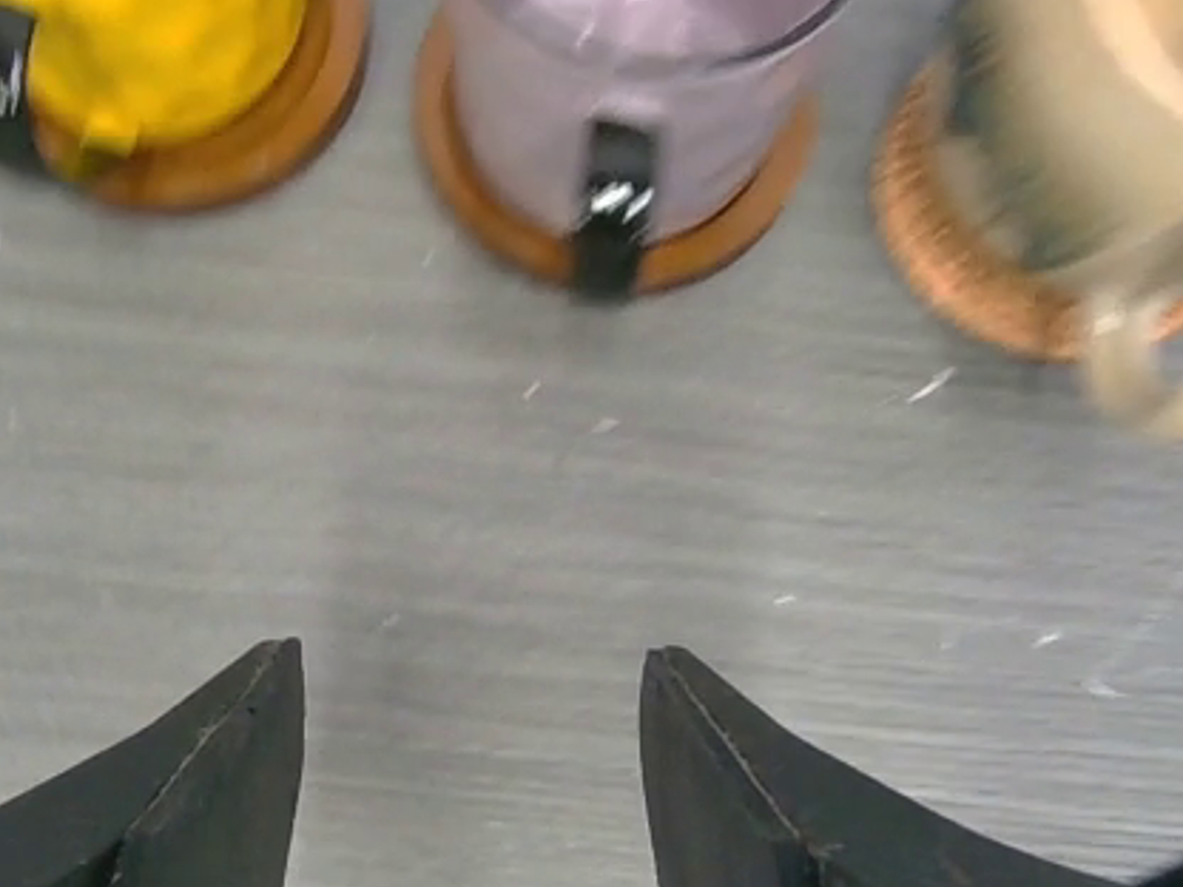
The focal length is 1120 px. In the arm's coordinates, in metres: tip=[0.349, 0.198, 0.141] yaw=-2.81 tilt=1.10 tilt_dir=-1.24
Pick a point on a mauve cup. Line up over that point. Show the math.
Mauve cup: pixel (536, 92)
Where the gripper would land: (470, 725)
Gap right in the image ≈ 0.014 m
Gap up in the image ≈ 0.126 m
Image right, in the arm's axes = (cos(yaw), sin(yaw)) = (cos(-2.81), sin(-2.81)) = (-0.946, -0.326)
Image up, in the arm's axes = (-sin(yaw), cos(yaw)) = (0.326, -0.946)
Move = gap right × image right + gap up × image up = 0.014 × (-0.946, -0.326) + 0.126 × (0.326, -0.946) = (0.028, -0.124) m
New position = tip + move = (0.349, 0.198) + (0.028, -0.124) = (0.377, 0.074) m
Distance to move = √(0.028² + (-0.124)²) = 0.127 m
Lined up already (within 0.02 m)? 0.127 ≥ 0.02, so no
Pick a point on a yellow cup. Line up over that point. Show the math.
Yellow cup: pixel (154, 7)
Where the gripper would land: (470, 725)
Gap right in the image ≈ -0.069 m
Gap up in the image ≈ 0.150 m
Image right, in the arm's axes = (cos(yaw), sin(yaw)) = (cos(-2.81), sin(-2.81)) = (-0.946, -0.326)
Image up, in the arm's axes = (-sin(yaw), cos(yaw)) = (0.326, -0.946)
Move = gap right × image right + gap up × image up = -0.069 × (-0.946, -0.326) + 0.150 × (0.326, -0.946) = (0.114, -0.119) m
New position = tip + move = (0.349, 0.198) + (0.114, -0.119) = (0.463, 0.079) m
Distance to move = √(0.114² + (-0.119)²) = 0.165 m
Lined up already (within 0.02 m)? 0.165 ≥ 0.02, so no
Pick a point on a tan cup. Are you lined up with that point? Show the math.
Tan cup: pixel (1076, 103)
Where the gripper would land: (470, 725)
Gap right in the image ≈ 0.124 m
Gap up in the image ≈ 0.121 m
Image right, in the arm's axes = (cos(yaw), sin(yaw)) = (cos(-2.81), sin(-2.81)) = (-0.946, -0.326)
Image up, in the arm's axes = (-sin(yaw), cos(yaw)) = (0.326, -0.946)
Move = gap right × image right + gap up × image up = 0.124 × (-0.946, -0.326) + 0.121 × (0.326, -0.946) = (-0.078, -0.155) m
New position = tip + move = (0.349, 0.198) + (-0.078, -0.155) = (0.271, 0.043) m
Distance to move = √((-0.078)² + (-0.155)²) = 0.174 m
Lined up (within 0.02 m)? 0.174 ≥ 0.02, so no
